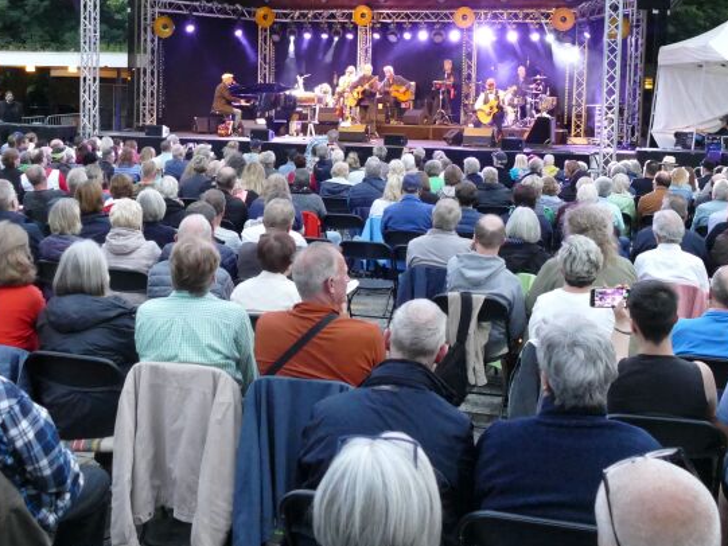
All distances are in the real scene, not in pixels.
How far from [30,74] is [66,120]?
17.0ft

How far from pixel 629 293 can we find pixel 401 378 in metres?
1.01

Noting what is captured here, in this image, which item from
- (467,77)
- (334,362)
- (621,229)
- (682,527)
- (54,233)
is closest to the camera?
(682,527)

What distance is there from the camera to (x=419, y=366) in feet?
9.61

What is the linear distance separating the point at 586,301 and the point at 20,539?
2.45 metres

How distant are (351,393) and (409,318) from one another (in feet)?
0.94

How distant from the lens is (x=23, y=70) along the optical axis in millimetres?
28187

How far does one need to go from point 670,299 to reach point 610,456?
103 centimetres

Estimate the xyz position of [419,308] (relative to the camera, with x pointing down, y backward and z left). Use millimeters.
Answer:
(105, -3023, -165)

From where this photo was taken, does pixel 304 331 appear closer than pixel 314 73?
Yes

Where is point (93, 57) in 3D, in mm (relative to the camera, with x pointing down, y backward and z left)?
(-3391, -15534, 4248)

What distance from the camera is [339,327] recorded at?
3.72m

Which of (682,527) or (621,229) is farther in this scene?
(621,229)

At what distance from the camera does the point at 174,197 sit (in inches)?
299

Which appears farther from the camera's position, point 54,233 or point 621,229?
point 621,229

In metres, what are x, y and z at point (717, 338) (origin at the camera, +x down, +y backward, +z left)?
(0.26, -4.16, -1.45)

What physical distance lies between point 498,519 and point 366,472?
0.82 metres

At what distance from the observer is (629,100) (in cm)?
1819

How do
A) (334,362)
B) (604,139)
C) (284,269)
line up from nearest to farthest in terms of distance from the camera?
(334,362)
(284,269)
(604,139)

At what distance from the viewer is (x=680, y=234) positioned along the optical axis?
548cm

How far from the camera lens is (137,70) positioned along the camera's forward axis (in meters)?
19.3

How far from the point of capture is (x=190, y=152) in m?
12.6

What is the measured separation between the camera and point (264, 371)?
380 centimetres
